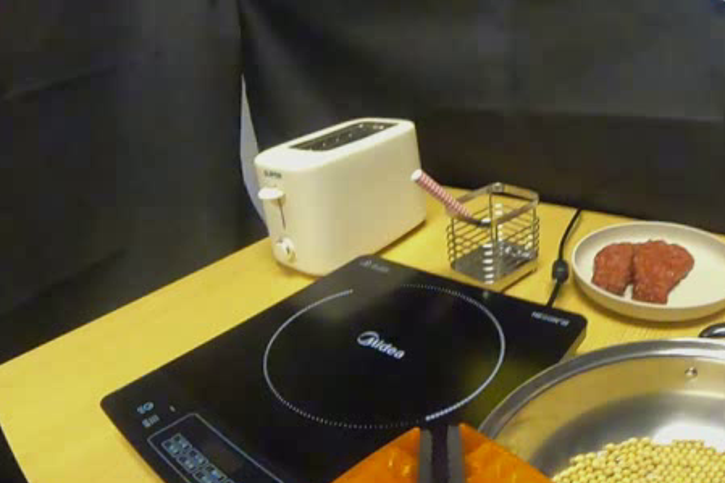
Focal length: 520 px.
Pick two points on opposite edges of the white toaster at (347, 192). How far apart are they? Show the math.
True size ≈ 21.2 cm
Edges: (265, 220), (417, 170)
Size in pixels = √((417 − 265)² + (220 − 170)²) = 160 px
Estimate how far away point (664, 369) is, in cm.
33.8
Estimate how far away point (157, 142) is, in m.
1.040
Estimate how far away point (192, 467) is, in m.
0.285
